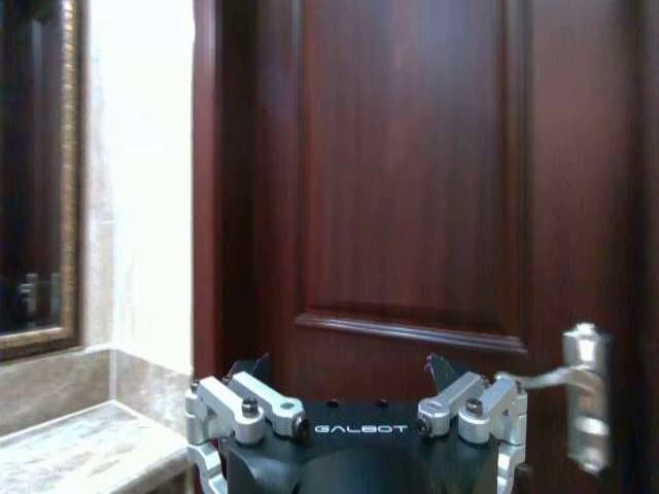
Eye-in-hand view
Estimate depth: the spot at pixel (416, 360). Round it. 0.57 m.
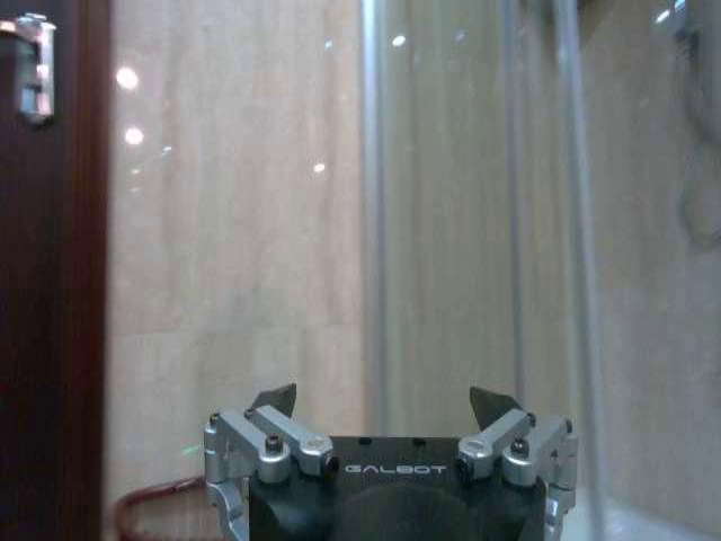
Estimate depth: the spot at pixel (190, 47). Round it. 0.71 m.
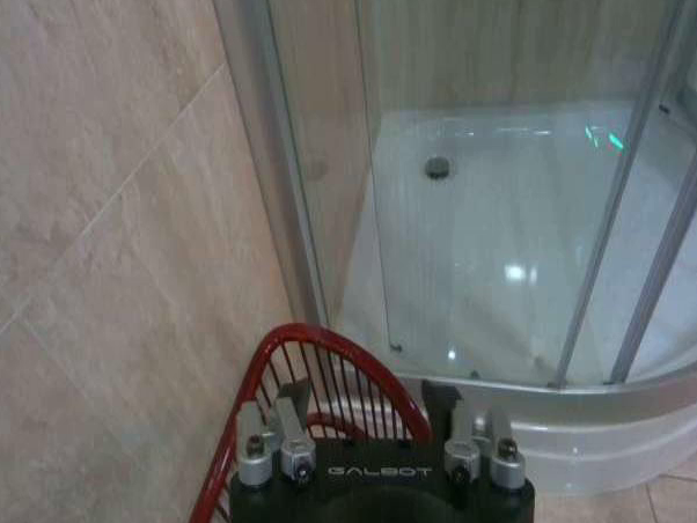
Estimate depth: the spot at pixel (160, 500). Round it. 0.30 m.
